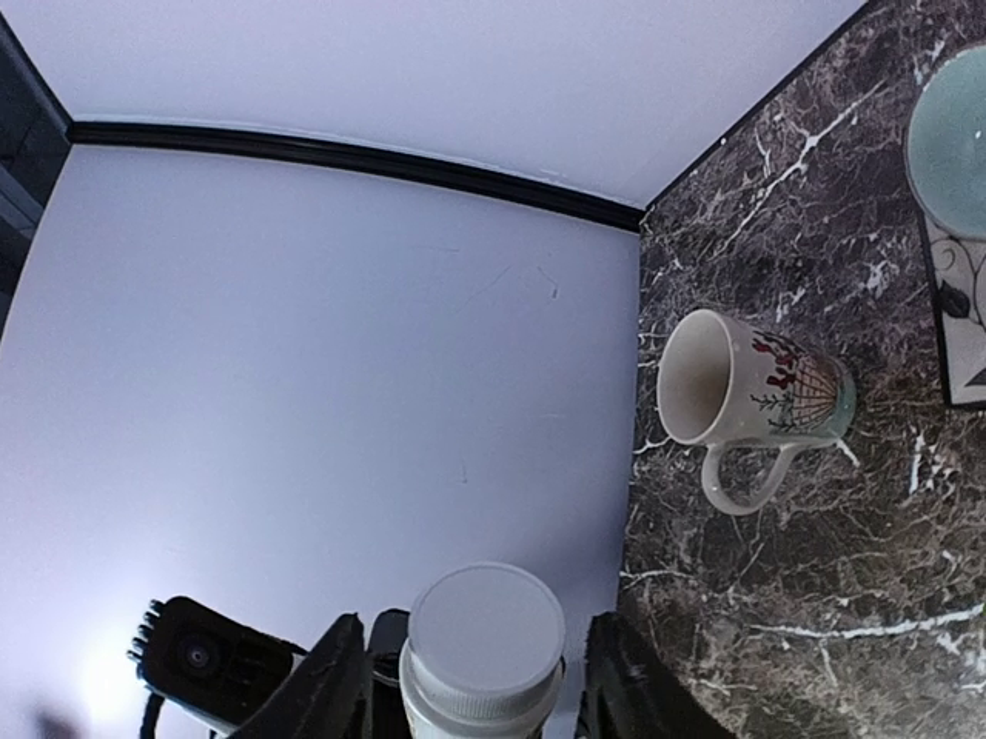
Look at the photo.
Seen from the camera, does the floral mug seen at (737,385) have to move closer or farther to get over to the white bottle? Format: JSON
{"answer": "closer"}
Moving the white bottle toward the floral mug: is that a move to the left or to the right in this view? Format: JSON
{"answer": "right"}
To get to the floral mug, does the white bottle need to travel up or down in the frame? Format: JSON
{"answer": "up"}
